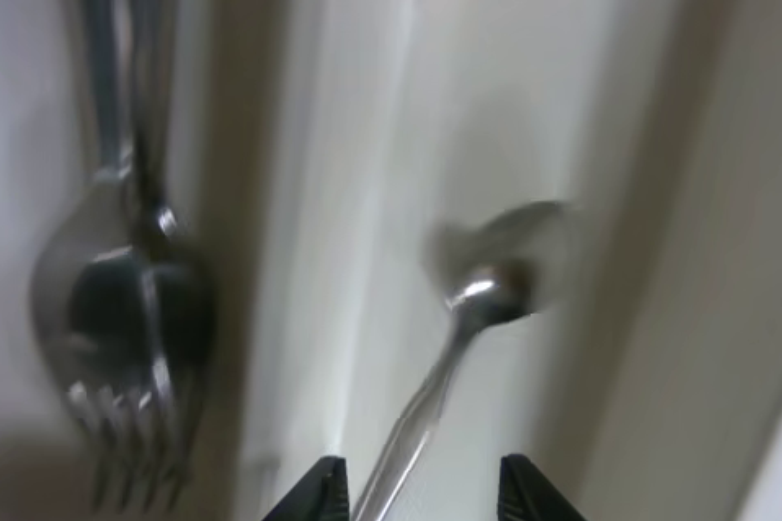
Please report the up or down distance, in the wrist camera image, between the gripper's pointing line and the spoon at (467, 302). up by 1.0 centimetres
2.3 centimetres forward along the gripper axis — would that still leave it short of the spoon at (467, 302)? yes
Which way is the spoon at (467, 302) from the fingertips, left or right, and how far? right by 1.1 centimetres
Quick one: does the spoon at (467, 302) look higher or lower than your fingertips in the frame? higher
